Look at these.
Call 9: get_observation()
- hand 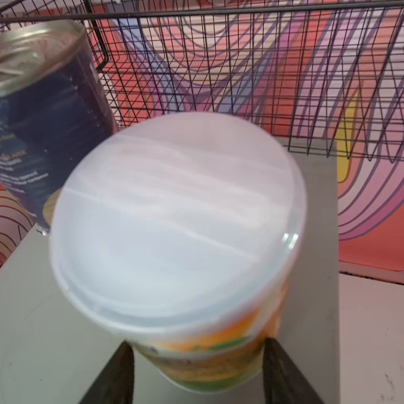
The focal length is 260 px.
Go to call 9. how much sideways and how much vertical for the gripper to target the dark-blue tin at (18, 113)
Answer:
70 mm left, 70 mm up.
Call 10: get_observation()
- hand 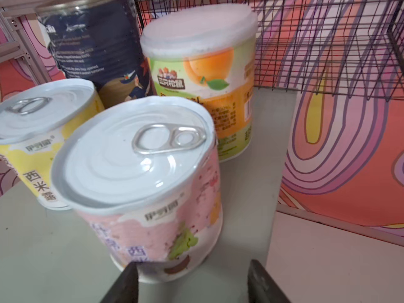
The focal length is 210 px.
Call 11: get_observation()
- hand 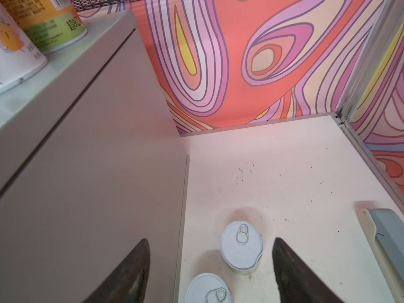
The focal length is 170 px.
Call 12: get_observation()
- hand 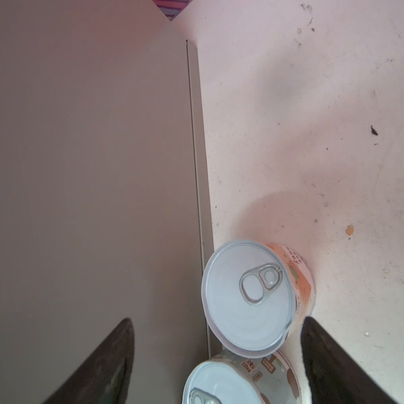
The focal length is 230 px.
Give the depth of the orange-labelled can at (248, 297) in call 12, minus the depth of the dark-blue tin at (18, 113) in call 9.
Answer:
56 mm.
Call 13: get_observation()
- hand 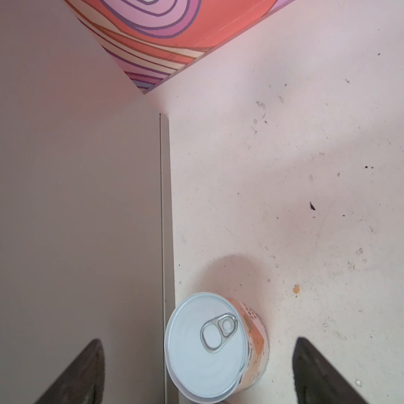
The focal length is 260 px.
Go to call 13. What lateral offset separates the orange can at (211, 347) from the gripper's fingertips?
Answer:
16 mm right.
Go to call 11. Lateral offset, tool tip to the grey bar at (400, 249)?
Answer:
299 mm right.
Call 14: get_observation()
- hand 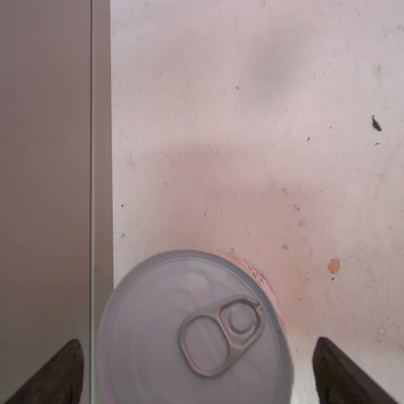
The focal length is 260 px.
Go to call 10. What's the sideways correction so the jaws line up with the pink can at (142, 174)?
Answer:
18 mm left.
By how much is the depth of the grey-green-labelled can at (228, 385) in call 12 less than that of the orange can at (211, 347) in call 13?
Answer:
47 mm.
